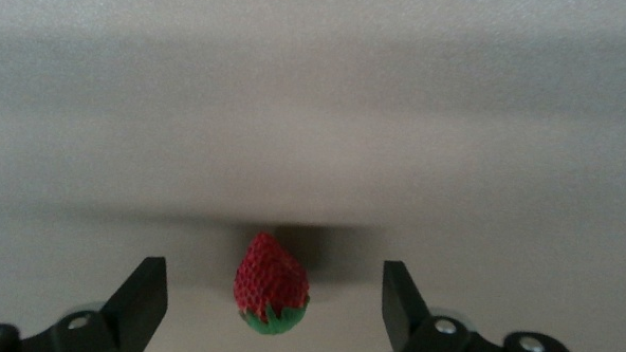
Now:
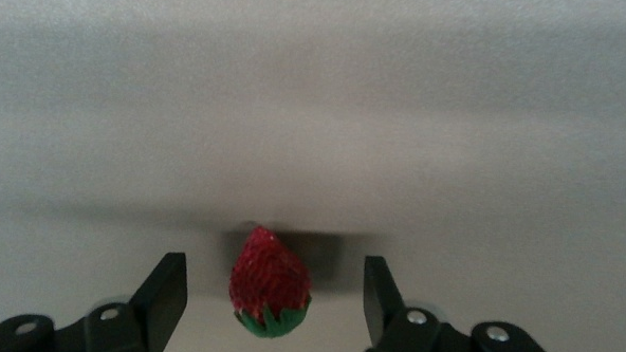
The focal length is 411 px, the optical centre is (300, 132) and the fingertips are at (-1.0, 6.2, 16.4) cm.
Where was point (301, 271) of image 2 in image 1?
[301, 273]
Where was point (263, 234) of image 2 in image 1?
[265, 238]
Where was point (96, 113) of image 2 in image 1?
[98, 119]
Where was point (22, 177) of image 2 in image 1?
[21, 179]
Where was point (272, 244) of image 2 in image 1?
[273, 249]
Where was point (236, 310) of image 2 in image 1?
[240, 309]
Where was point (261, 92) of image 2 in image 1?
[262, 97]
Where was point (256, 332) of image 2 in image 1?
[259, 329]
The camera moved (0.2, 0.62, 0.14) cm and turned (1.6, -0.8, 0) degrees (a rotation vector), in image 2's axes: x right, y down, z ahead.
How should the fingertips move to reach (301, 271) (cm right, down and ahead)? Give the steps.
Match in image 1: (301, 273)
Lens distortion: small
Without the rotation = (301, 273) rotated by (-1.6, 0.8, 0) degrees = (307, 286)
Disparity in y = 286 - 271 = 15 px
Pixels from centre = 286 - 132 = 154 px
Depth = (focal length * move down - pixels from centre * move ahead) / disparity = (411 * 0.62 - 154 * 0.14) / 15 = (254.82 - 21.56) / 15 = 233.26 / 15 = 15.6 cm
Right of the camera = (x - centre x) * depth / focal length = (301 - 300) * 15.6 / 411 = 0.0 cm
Down from the camera = (y - centre y) * depth / focal length = (271 - 132) * 15.6 / 411 = 5.3 cm
Offset = (right, down, depth) - fingertips = (0.0, 5.3, 15.6) - (-1.0, 6.2, 16.4) = (1.0, -0.9, -0.8) cm
Would closing now pinch that exact spot? maybe
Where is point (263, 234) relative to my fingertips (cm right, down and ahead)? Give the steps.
Match in image 1: (265, 238)
Lens distortion: small
Without the rotation = (265, 238) rotated by (-1.6, 0.8, 0) degrees = (271, 250)
Disparity in y = 250 - 234 = 16 px
Pixels from centre = 250 - 132 = 118 px
Depth = (focal length * move down - pixels from centre * move ahead) / disparity = (411 * 0.62 - 118 * 0.14) / 16 = (254.82 - 16.52) / 16 = 238.3 / 16 = 14.9 cm
Right of the camera = (x - centre x) * depth / focal length = (263 - 300) * 14.9 / 411 = -1.3 cm
Down from the camera = (y - centre y) * depth / focal length = (234 - 132) * 14.9 / 411 = 3.7 cm
Offset = (right, down, depth) - fingertips = (-1.3, 3.7, 14.9) - (-1.0, 6.2, 16.4) = (-0.3, -2.5, -1.5) cm
Would closing now pinch that exact spot? no
